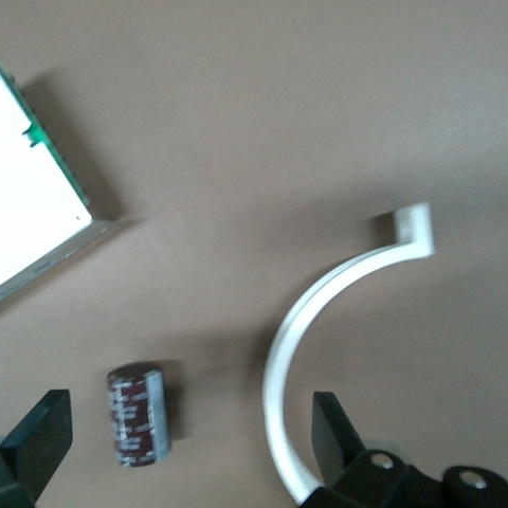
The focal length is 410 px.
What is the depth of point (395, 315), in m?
0.220
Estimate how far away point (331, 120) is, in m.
0.215
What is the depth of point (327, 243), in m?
0.220
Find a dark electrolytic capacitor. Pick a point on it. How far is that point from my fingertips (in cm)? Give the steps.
Where the fingertips would meet: at (191, 413), depth ≈ 16.4 cm
Dark electrolytic capacitor: at (134, 383), depth ≈ 20.7 cm
Ahead = object depth - fingertip depth = 20.7 - 16.4 = 4.3 cm
Right of the fingertips ≈ -3.1 cm
Down from the fingertips ≈ 0.1 cm
Total distance = √(ahead² + right² + down²) = √(4.3² + (-3.1)² + 0.1²) = 5.3 cm
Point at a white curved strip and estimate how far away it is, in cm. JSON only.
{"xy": [412, 221], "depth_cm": 19.4}
